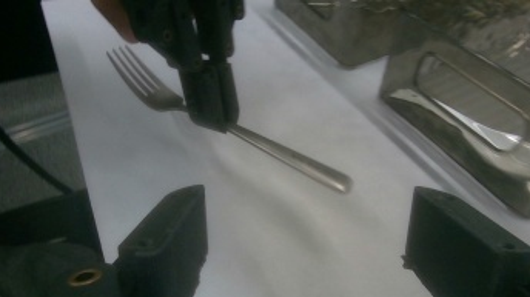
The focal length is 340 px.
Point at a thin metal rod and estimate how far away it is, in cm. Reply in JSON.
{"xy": [316, 171], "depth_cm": 19.5}
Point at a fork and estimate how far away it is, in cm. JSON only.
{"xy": [153, 93], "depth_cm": 25.3}
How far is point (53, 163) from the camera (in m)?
1.076
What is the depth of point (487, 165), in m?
0.220
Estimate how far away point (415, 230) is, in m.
0.096
